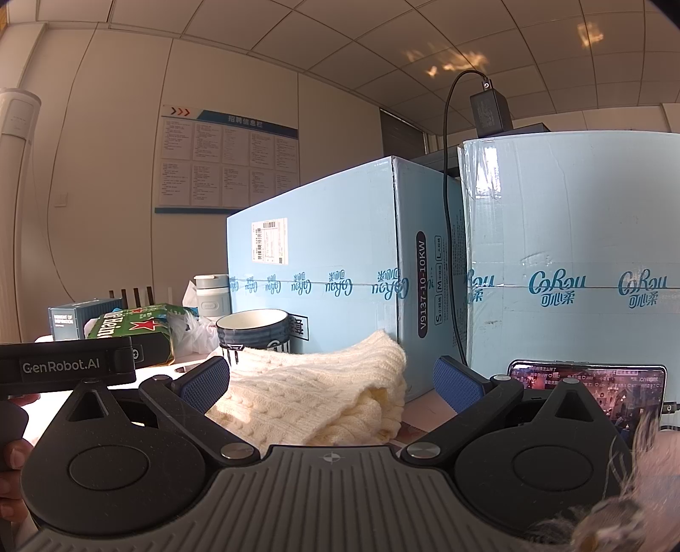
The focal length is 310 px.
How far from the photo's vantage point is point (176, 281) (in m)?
1.81

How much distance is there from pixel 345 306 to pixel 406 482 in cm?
33.9

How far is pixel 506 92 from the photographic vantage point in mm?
2490

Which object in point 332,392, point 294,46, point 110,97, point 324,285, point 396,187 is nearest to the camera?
point 332,392

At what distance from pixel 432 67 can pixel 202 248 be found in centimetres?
247.2

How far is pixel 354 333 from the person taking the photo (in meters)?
0.38

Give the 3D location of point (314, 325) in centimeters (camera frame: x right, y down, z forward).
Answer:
(-2.0, 5.9, 44.0)

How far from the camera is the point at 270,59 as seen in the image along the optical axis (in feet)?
7.08

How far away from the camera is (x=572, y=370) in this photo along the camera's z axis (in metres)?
0.20

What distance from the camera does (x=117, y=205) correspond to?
5.073 feet

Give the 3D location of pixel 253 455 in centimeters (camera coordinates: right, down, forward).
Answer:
(-1.5, 3.5, 5.7)

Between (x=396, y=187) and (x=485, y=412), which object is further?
(x=396, y=187)

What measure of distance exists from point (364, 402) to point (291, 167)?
2.40 metres

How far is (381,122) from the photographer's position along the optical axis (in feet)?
10.35

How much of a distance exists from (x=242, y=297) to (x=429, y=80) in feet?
9.69

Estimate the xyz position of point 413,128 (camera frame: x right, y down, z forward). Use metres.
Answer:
(1.066, -1.967, 3.592)

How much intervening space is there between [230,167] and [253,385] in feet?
6.82

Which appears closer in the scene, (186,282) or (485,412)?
(485,412)

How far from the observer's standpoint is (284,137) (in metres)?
2.32

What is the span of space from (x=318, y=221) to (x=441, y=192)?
161mm

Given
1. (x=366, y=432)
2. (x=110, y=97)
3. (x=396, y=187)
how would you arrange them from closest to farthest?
(x=366, y=432), (x=396, y=187), (x=110, y=97)

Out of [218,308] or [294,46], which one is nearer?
[218,308]

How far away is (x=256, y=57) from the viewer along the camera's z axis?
2104 mm
